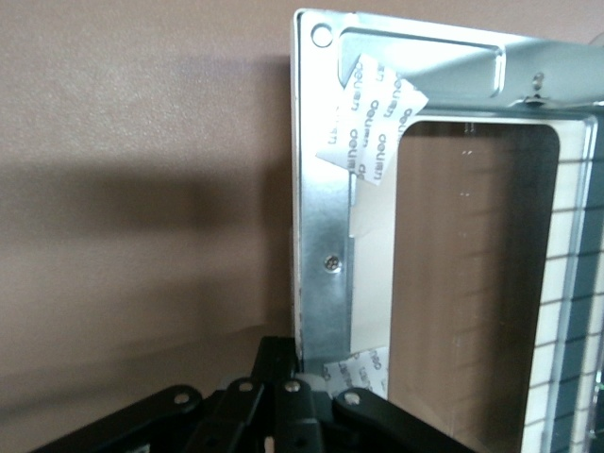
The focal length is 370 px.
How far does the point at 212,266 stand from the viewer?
156 millimetres

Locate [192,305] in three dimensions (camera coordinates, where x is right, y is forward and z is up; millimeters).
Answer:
(-49, 156, -34)

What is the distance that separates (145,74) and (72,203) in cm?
5.5

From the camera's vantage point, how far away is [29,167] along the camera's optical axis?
4.99 inches

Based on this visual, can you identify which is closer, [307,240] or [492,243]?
[307,240]

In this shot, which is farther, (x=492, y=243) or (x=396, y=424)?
(x=492, y=243)

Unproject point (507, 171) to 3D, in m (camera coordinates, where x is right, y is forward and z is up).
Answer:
(0.110, 0.198, 0.031)

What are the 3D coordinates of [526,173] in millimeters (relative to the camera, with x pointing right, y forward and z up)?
(119, 196, 29)

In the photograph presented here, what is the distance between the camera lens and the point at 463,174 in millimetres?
192

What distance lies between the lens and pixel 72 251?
0.136 metres

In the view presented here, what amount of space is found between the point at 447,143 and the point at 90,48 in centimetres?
16.0

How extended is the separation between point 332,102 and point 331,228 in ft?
0.139

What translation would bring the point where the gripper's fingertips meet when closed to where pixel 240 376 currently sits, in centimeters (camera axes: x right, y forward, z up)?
(-2.1, 1.5, -1.6)

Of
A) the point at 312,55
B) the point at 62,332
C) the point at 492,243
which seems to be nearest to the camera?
the point at 312,55

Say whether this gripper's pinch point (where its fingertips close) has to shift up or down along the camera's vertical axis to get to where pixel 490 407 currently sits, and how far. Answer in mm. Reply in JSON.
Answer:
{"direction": "down", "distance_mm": 63}

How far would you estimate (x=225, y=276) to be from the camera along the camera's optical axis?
0.520 ft

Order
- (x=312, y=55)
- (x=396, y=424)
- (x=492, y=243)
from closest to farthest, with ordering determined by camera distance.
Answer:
(x=396, y=424)
(x=312, y=55)
(x=492, y=243)

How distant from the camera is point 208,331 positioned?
0.525ft

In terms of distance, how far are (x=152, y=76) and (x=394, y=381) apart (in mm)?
190

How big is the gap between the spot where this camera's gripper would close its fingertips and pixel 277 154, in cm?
8.5

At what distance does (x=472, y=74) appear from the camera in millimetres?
137

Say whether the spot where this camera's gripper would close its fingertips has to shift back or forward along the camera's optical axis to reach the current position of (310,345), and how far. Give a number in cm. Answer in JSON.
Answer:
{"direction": "back", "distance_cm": 2.3}

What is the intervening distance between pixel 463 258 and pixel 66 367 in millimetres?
198

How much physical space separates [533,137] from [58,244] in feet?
0.726

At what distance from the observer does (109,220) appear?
0.139 m

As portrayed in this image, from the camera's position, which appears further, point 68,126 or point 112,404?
point 112,404

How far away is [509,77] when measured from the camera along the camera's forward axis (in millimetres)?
143
